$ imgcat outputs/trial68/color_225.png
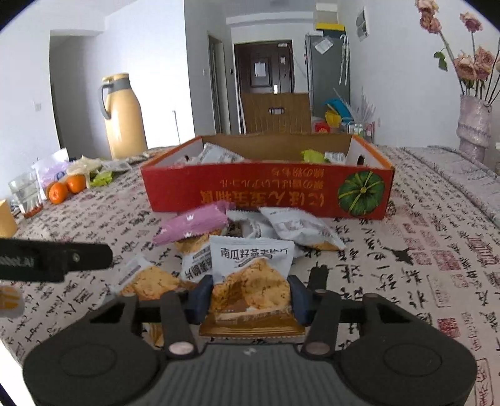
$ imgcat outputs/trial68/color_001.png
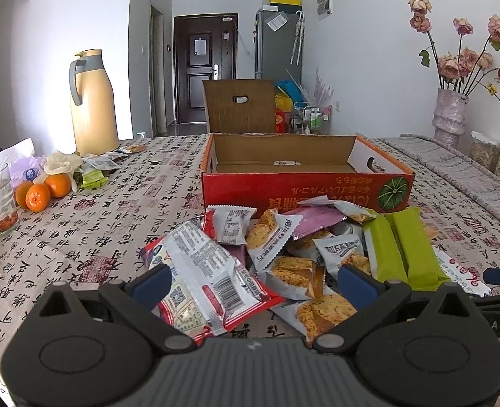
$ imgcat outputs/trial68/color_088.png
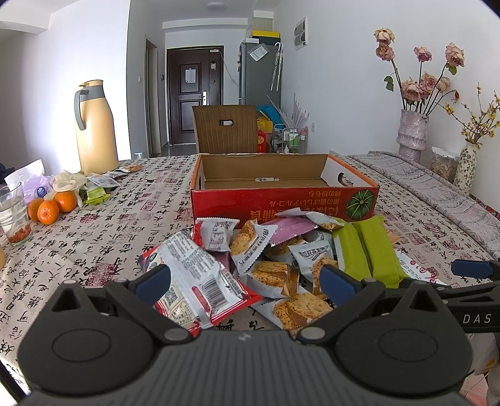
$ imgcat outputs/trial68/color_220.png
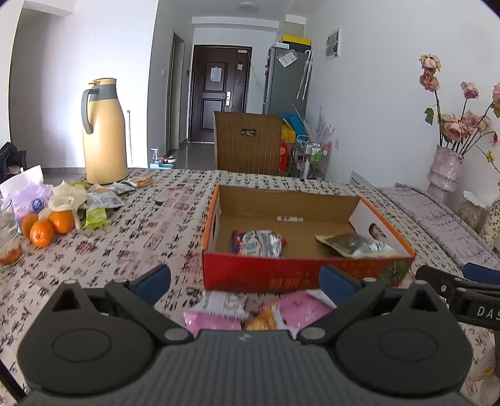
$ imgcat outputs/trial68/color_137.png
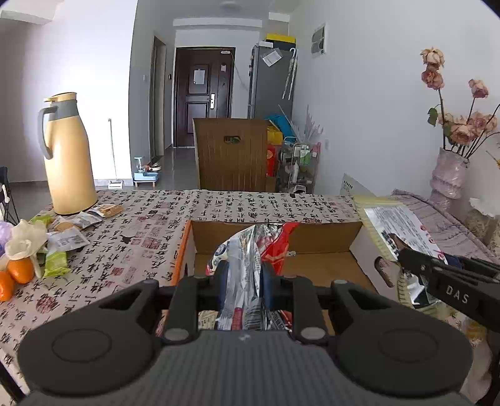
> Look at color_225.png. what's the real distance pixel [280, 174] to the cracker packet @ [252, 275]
Approx. 0.16 meters.
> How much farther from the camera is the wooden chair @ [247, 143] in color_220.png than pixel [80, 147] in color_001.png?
0.62 meters.
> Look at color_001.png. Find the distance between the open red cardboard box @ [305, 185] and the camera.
Approx. 0.34 meters.
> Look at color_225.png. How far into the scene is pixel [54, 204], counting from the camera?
Approx. 0.42 meters.
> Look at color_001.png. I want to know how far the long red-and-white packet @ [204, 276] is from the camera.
Approx. 0.20 meters.
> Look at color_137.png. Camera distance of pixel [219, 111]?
Approx. 4.40 meters.
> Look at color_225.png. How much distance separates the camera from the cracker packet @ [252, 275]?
Approx. 0.13 meters.
